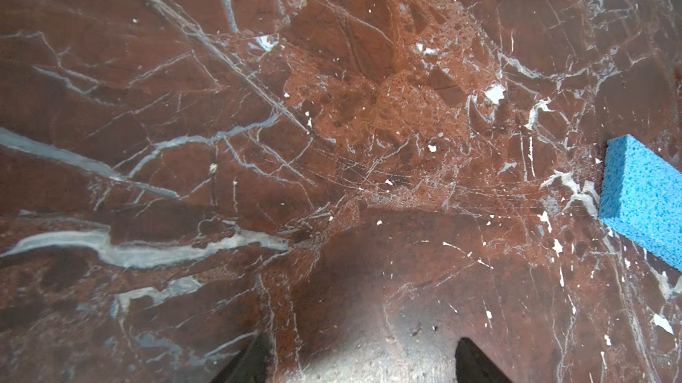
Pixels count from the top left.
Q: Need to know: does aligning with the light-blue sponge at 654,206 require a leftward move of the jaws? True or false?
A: False
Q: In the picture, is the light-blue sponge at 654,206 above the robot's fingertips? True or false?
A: True
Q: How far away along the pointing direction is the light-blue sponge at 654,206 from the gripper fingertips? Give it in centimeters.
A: 13.3 centimeters
